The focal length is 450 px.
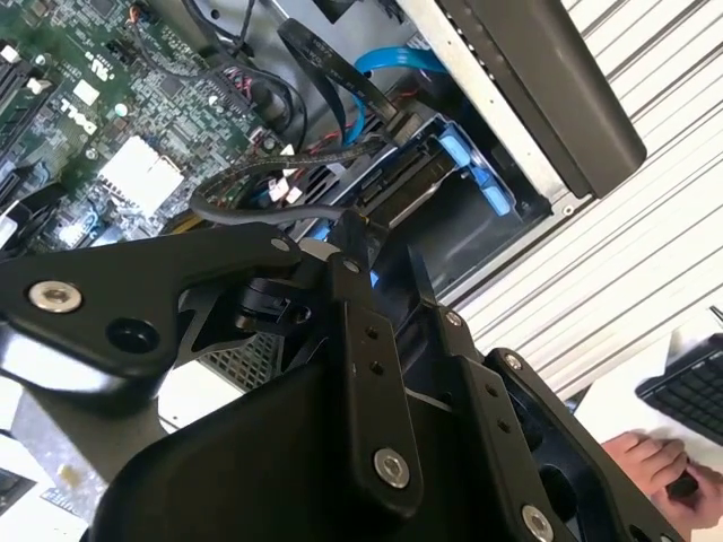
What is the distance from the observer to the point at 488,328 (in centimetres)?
43.6

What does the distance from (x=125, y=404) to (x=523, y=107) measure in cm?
17.5

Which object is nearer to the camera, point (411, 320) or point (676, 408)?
point (411, 320)

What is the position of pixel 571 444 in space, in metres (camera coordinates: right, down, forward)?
(0.044, 0.035, 0.093)

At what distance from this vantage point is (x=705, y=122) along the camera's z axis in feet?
1.18

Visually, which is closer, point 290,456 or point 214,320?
point 290,456

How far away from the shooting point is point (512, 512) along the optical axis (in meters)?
0.06

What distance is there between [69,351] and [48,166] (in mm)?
335

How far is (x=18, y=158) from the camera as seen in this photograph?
0.32 meters

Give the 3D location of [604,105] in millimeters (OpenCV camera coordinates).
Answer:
(101, -71, 184)

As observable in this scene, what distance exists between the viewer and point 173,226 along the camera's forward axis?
28.1 cm

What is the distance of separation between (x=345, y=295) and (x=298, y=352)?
0.02 meters

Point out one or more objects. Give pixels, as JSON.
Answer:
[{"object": "black disk wire", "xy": [260, 215]}]

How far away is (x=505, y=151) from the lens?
20.1 centimetres

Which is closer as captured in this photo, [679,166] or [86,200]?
[86,200]

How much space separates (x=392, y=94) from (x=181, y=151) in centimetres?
17.0

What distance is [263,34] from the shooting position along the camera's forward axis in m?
0.30

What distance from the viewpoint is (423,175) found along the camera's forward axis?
208mm
